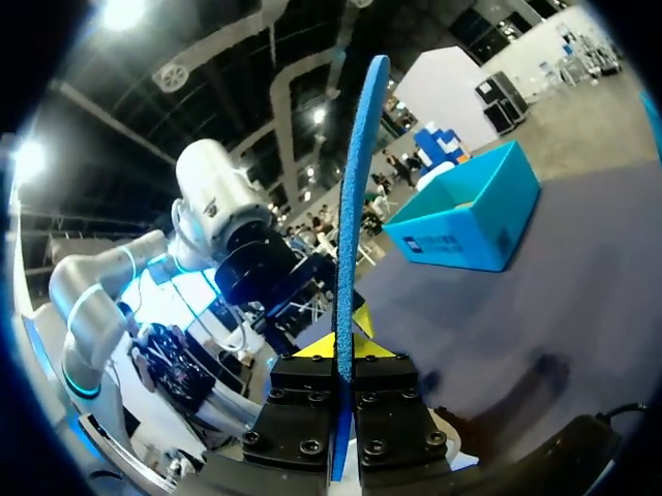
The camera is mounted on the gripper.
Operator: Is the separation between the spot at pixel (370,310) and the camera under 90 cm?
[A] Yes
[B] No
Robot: A
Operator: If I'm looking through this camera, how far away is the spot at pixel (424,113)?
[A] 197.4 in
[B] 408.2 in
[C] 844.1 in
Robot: A
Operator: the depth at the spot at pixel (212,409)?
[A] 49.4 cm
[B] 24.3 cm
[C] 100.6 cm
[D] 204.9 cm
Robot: C
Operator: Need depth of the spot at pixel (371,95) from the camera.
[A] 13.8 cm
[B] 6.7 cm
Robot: B
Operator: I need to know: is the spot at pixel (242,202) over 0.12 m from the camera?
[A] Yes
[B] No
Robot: A
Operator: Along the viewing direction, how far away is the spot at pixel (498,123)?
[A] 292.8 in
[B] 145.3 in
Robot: B
